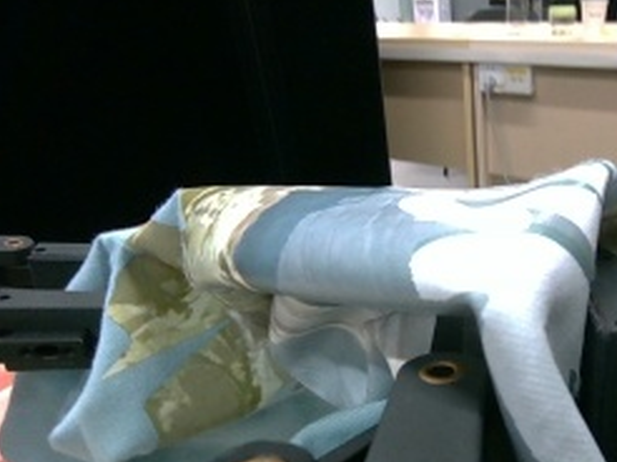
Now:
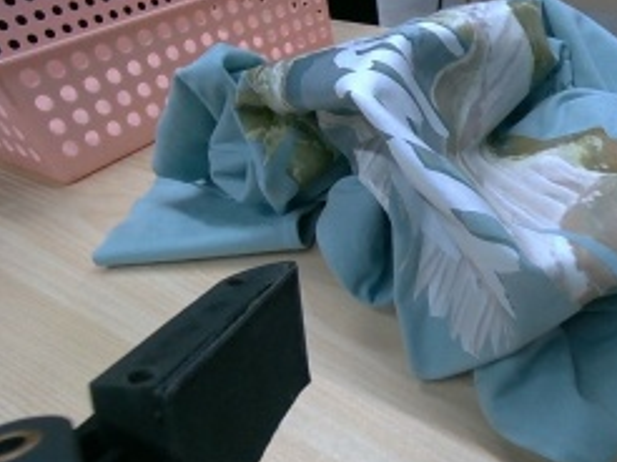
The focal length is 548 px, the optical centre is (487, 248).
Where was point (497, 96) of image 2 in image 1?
out of view
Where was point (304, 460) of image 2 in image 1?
out of view
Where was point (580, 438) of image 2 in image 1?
out of view
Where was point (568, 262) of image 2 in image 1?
out of view
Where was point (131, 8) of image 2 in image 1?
hidden
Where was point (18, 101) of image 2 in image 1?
out of view
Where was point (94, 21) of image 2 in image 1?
hidden
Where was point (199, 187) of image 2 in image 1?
out of view
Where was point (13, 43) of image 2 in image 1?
hidden
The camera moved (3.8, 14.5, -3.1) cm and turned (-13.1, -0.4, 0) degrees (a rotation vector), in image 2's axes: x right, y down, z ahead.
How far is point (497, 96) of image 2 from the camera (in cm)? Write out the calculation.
In image 1: out of view, so can't triangulate
Depth by eye: about 23.2 cm
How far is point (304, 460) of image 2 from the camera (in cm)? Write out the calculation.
In image 1: out of view, so can't triangulate
Depth by eye: about 20.2 cm
